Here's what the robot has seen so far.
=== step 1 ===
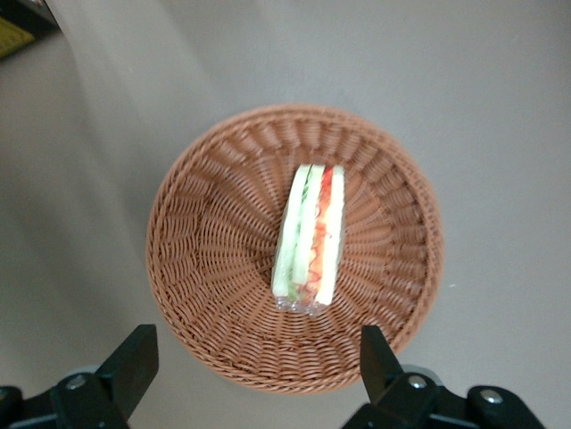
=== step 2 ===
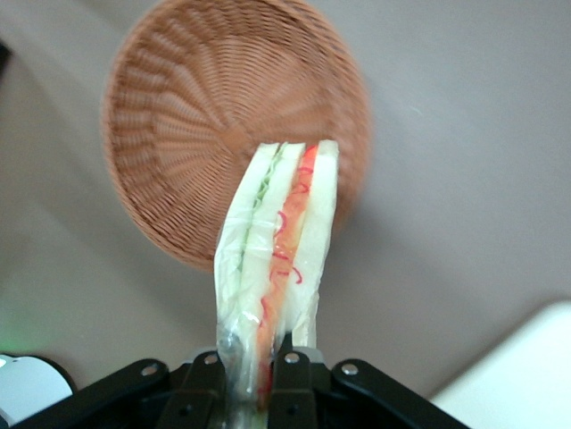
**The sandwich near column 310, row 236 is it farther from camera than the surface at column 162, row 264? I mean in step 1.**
No

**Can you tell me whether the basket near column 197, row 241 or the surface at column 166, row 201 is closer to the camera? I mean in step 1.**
The surface at column 166, row 201

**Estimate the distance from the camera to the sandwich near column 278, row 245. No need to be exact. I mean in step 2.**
16 cm

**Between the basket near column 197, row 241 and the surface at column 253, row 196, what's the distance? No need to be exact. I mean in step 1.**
8 cm

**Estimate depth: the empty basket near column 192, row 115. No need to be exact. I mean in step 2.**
40 cm

